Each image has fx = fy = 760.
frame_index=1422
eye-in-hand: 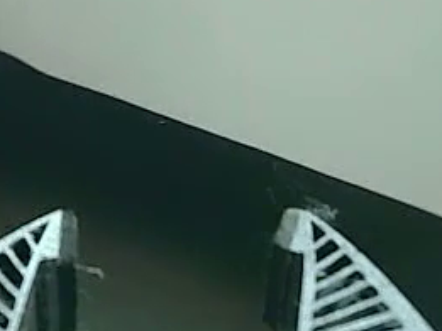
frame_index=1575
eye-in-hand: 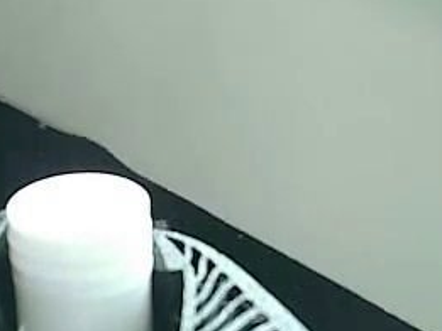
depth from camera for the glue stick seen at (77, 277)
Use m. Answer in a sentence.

The glue stick seen at (77, 277) appears at a camera distance of 0.117 m.

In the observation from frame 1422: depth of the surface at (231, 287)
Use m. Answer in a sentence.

The camera sees the surface at (231, 287) at a depth of 0.455 m.

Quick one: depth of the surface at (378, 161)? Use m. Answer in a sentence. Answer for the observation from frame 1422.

The surface at (378, 161) has a depth from the camera of 0.494 m.

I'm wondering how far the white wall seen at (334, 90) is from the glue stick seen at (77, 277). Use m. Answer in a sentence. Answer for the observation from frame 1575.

From the glue stick seen at (77, 277) to the white wall seen at (334, 90) it is 0.336 m.

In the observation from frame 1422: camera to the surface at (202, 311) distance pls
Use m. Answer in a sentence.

Seen from the camera, the surface at (202, 311) lies at a depth of 0.442 m.

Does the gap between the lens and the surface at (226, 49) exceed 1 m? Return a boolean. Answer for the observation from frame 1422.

False

